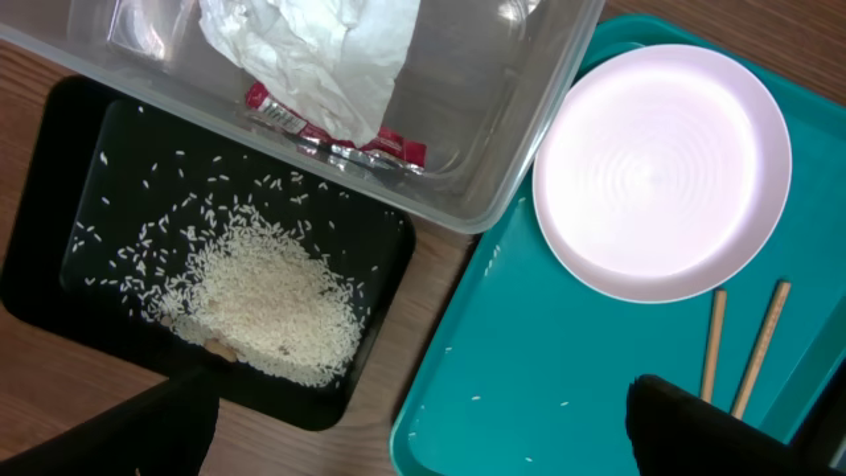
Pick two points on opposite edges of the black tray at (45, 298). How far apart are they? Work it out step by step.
Actual size ≈ 27.7 cm
Opposite edges: (26, 187), (376, 336)
Size in pixels = sqrt((376 - 26)^2 + (336 - 187)^2) = 380 px
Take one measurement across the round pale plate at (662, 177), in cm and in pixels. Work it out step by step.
Actual size ≈ 18.8 cm
Opposite edges: (604, 293), (723, 55)
Size in pixels = sqrt((723 - 604)^2 + (293 - 55)^2) = 266 px
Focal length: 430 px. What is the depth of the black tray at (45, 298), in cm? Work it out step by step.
Distance from the camera = focal length * actual size / size in pixels = 430 * 27.7 / 380 = 31.3 cm
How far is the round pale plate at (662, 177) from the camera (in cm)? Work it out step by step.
Distance from the camera = focal length * actual size / size in pixels = 430 * 18.8 / 266 = 30.4 cm
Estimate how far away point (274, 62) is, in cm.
27.7
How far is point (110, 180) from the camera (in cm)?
33.3
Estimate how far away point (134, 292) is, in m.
0.348
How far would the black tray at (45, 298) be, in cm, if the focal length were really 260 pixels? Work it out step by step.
Distance from the camera = focal length * actual size / size in pixels = 260 * 27.7 / 380 = 19.0 cm
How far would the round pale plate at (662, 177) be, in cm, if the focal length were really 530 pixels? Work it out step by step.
Distance from the camera = focal length * actual size / size in pixels = 530 * 18.8 / 266 = 37.5 cm
